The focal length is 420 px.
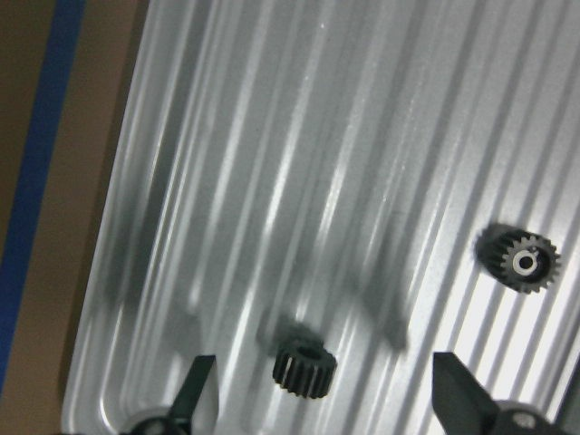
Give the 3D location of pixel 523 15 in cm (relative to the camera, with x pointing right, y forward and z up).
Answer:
(8.2, 14.8, 7.1)

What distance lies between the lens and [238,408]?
6.46 inches

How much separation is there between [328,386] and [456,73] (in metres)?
0.120

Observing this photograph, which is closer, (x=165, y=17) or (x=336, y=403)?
(x=165, y=17)

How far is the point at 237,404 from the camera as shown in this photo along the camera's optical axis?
16.4 centimetres

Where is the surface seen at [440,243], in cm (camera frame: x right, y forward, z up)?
(5.6, 15.8, -1.0)

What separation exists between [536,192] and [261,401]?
131 mm

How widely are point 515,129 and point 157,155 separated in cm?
12.9

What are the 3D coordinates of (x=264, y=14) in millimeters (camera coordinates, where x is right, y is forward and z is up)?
(-10, 145, 70)

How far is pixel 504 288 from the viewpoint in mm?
161

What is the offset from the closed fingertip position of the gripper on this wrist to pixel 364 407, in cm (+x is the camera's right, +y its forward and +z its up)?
(1.7, 0.6, -1.7)

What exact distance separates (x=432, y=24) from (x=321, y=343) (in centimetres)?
12.3

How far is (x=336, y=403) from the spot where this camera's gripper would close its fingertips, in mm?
17

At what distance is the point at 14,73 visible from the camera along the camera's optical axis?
0.481ft

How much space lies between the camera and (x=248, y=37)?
0.479ft

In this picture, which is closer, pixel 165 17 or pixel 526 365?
pixel 165 17

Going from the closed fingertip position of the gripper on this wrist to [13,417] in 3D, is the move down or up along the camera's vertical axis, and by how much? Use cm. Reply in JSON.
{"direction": "down", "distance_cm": 2.1}

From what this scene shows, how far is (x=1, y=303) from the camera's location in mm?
157

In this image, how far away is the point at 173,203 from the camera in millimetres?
153

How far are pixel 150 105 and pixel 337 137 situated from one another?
67 mm

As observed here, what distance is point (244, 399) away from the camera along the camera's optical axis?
0.164 m

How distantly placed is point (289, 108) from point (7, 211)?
109 mm

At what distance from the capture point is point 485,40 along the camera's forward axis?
0.149 metres

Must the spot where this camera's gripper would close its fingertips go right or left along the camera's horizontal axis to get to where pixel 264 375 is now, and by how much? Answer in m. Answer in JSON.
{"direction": "left", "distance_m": 0.022}
